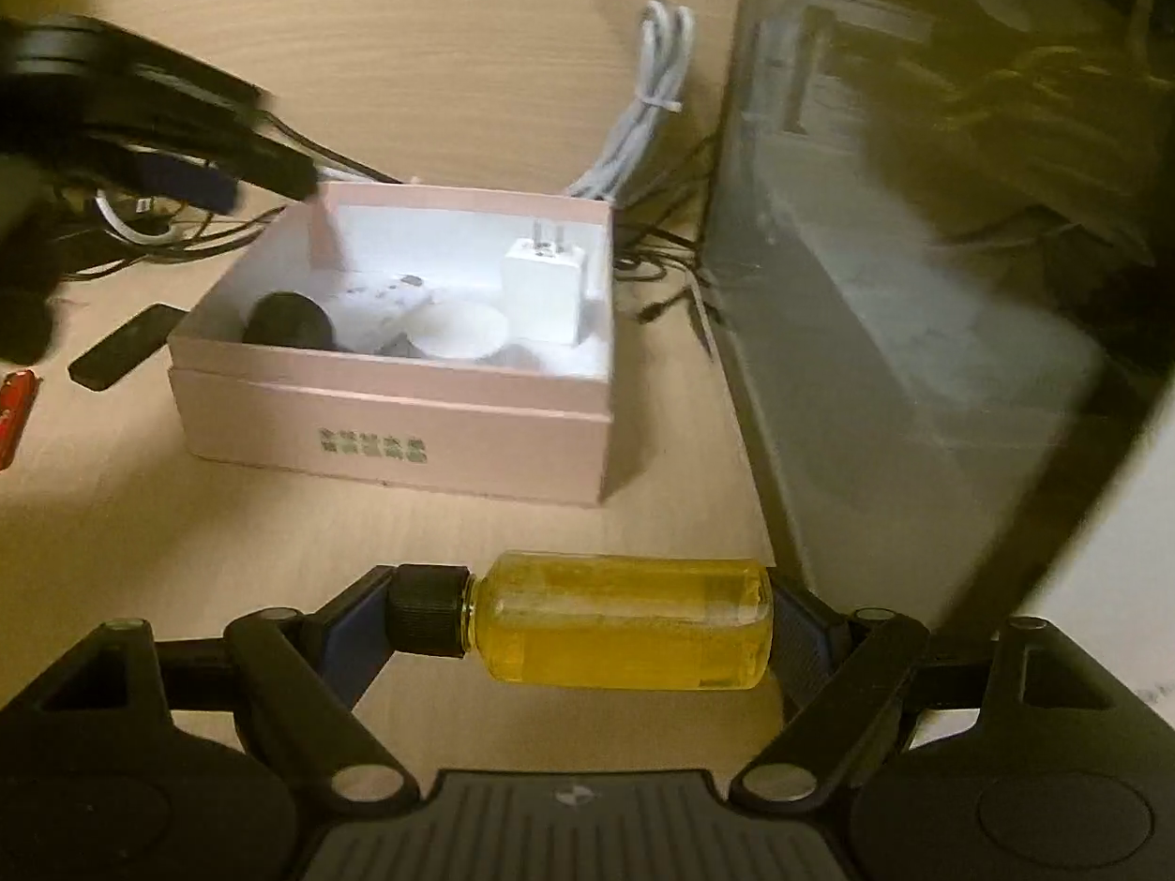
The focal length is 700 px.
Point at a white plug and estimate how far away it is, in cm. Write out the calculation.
Location: (540, 272)
Opposite edges: (540, 341), (544, 240)
Span in pixels = √((544 - 540)² + (341 - 240)²) = 101 px
True span ≈ 5.9 cm
Depth = focal length × true span / span in pixels = 700 × 5.9 / 101 = 40.9 cm
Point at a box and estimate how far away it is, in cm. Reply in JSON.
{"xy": [519, 425], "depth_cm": 28.5}
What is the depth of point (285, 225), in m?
0.378
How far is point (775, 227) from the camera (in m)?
0.319
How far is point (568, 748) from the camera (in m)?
0.212
